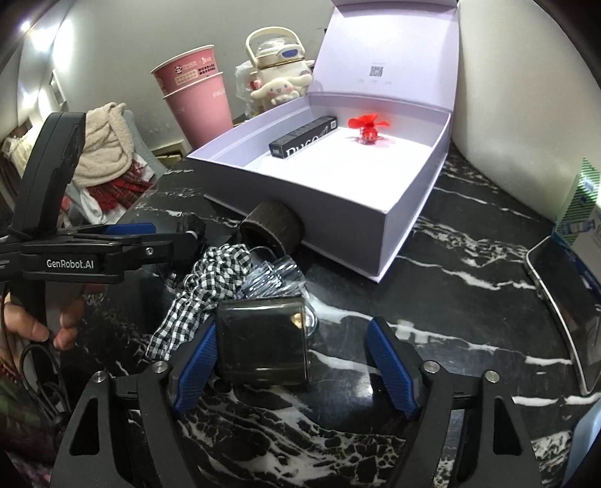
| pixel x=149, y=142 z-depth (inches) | 35.3 |
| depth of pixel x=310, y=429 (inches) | 3.9 |
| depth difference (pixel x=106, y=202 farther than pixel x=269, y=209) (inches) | 18.7 |
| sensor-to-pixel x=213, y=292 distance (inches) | 5.1 |
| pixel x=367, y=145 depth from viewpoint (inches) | 10.3 |
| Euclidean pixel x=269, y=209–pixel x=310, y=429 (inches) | 5.5 |
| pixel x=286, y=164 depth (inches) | 10.3 |
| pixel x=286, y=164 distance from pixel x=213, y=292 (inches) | 7.5 |
